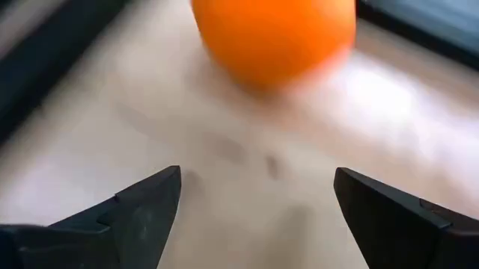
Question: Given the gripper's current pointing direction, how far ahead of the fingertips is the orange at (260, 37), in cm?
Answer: Approximately 0.7 cm

